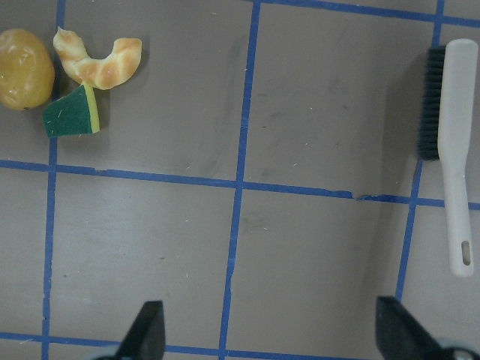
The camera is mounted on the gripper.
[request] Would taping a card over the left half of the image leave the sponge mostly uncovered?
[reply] no
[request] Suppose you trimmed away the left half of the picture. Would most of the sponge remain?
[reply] no
